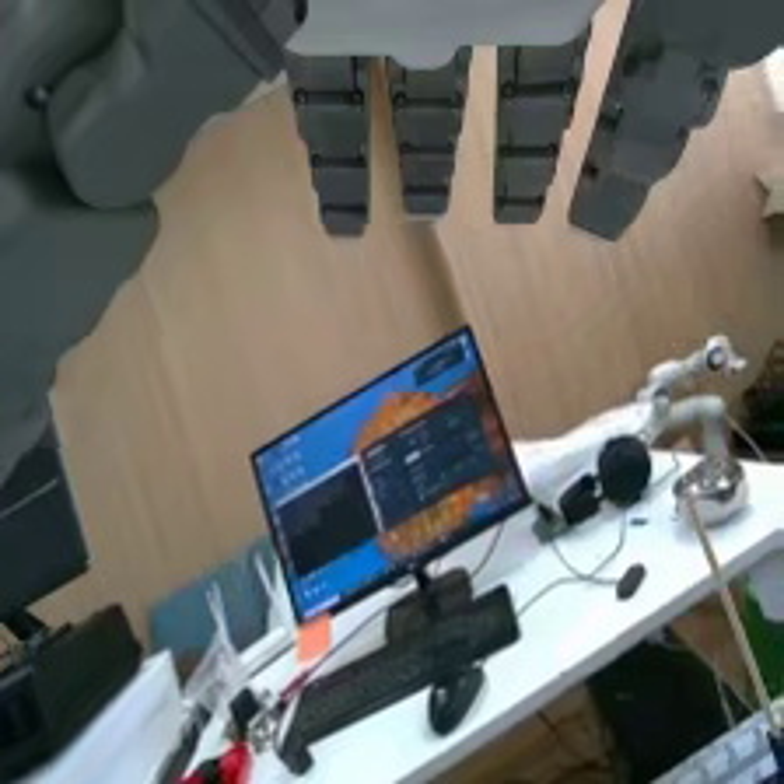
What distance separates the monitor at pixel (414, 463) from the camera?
About 105.8 centimeters from the camera.

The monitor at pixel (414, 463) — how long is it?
Probably 53.6 centimeters.

